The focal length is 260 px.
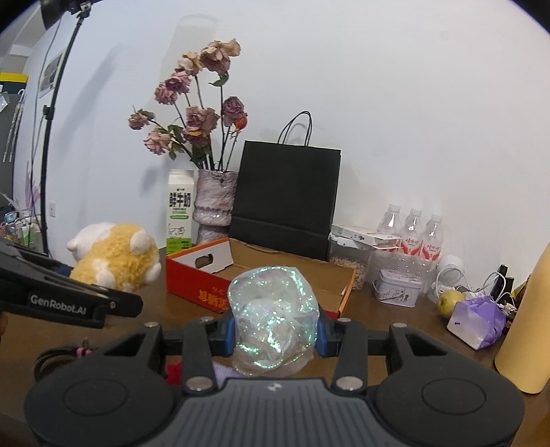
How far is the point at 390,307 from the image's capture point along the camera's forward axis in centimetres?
53.2

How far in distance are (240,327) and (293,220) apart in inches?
20.08

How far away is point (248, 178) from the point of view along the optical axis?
627 millimetres

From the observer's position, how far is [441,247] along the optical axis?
56.8 centimetres

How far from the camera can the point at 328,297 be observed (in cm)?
55.4

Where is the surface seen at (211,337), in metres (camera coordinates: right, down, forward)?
(-0.025, 0.035, 0.095)

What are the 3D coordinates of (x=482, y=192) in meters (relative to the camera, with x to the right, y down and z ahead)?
(0.585, -0.160, 0.535)

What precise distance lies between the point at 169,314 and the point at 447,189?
2.377 feet

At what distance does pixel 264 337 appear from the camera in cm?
10.6

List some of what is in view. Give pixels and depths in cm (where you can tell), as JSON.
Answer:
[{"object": "small tin", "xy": [397, 292], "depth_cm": 54.0}, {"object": "crumpled iridescent plastic bag", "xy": [273, 309], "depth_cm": 11.2}, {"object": "yellow-green apple", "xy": [449, 301], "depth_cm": 46.8}, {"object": "yellow thermos jug", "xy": [529, 327]}, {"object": "lilac paper packet", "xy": [476, 320], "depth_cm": 37.3}]

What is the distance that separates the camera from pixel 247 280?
12.5 cm

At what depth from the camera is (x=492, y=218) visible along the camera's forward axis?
53.8cm

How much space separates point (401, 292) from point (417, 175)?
0.315 metres

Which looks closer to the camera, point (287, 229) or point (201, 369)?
point (201, 369)

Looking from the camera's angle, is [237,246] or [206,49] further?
[237,246]

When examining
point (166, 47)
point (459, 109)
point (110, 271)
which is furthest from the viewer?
point (166, 47)

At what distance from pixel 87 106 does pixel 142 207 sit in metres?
0.732

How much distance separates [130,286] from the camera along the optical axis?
0.180 metres
